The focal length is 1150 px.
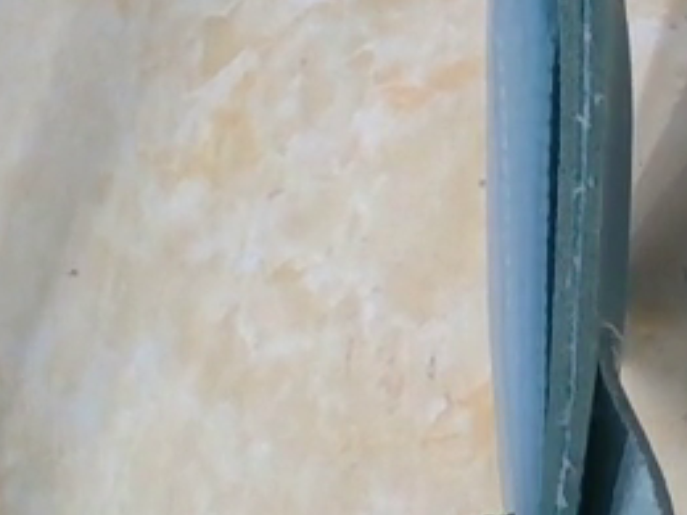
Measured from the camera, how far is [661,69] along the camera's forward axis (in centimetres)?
25.6

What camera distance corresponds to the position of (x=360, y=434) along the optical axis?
1.037ft

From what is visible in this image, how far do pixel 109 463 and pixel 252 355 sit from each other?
101 mm

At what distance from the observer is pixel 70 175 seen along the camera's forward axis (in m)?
0.557

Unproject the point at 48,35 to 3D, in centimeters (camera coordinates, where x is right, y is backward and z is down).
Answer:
(-14.3, -62.9, -10.9)

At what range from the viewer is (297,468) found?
339 mm

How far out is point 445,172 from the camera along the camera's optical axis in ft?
1.038

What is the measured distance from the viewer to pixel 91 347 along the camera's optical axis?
0.486 metres

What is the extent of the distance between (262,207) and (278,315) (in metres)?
0.044

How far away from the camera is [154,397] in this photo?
43.0 cm

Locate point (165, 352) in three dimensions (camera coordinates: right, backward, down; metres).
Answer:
(-0.062, -0.431, 0.035)

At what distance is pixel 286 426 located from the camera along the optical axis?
1.148ft

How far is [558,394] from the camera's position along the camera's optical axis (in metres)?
0.091

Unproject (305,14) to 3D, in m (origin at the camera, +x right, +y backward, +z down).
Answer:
(-0.011, -0.406, -0.081)

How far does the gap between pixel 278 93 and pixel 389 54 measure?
0.212ft
